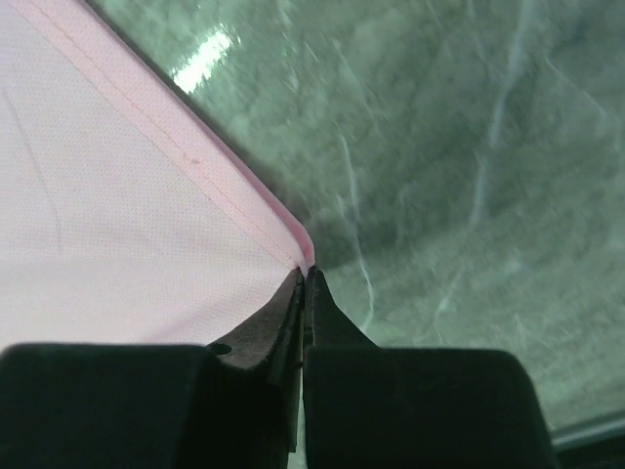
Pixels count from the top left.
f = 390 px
(1) How far is the spot at (281, 96) from where the picture was taken, in mm? Digits only.
Solution: 121
(2) Guess how far the spot at (204, 155) is from the lens. Report lengths in mm. Digits only.
Solution: 132
(3) Distance of the spot at (422, 62) from the lens, in mm? Digits only.
Solution: 113
(4) Which lies at the greater depth: the spot at (356, 297) or the spot at (372, 112)?
Solution: spot at (356, 297)
(5) How far is the spot at (422, 62) located from the spot at (356, 297), in mm? Digits only.
Solution: 94
(6) How long would a straight line from the spot at (191, 97) to the spot at (251, 21) be, in mm? Digits only.
Solution: 31
(7) Can you measure the spot at (372, 112) to the spot at (281, 96), in mm? Digits only.
Solution: 29
(8) Given 80 mm, is the spot at (191, 97) nearer the camera than that?
Solution: no
